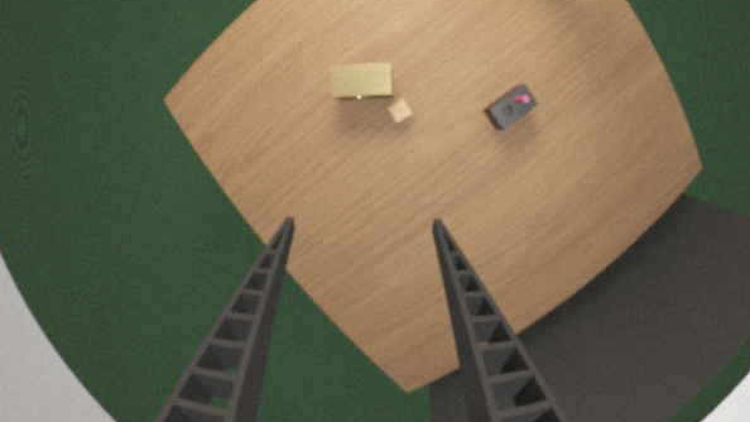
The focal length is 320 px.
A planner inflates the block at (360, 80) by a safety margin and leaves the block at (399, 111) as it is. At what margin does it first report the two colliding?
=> 0.4 inches
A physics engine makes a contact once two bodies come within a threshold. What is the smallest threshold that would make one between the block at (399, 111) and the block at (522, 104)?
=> 4.6 inches
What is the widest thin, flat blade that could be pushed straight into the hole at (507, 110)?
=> 0.7 inches
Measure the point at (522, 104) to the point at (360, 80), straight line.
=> 9.6 inches
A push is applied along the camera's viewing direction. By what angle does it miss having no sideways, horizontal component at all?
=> 16 degrees
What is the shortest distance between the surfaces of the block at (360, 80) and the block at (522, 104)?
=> 5.8 inches
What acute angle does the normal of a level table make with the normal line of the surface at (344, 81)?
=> 0 degrees
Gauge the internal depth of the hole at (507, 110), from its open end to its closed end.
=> 0.4 inches
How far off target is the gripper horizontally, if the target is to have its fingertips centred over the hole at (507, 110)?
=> 7.5 inches
